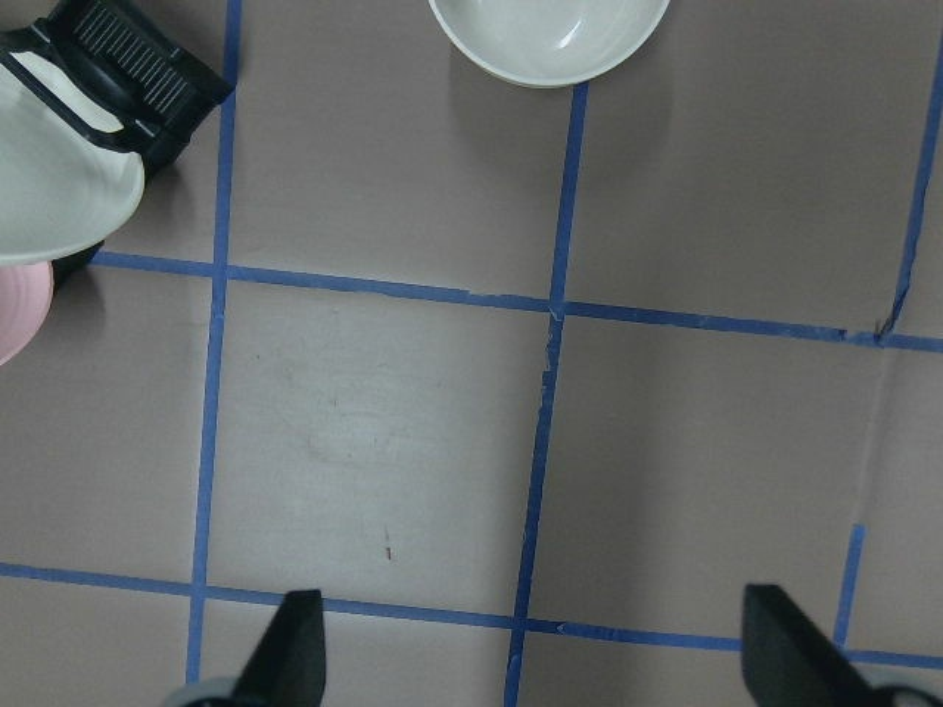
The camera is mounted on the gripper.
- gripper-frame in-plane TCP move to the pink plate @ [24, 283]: left 12 inches; up 3 inches
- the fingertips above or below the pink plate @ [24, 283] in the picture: below
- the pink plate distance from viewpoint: 18 inches
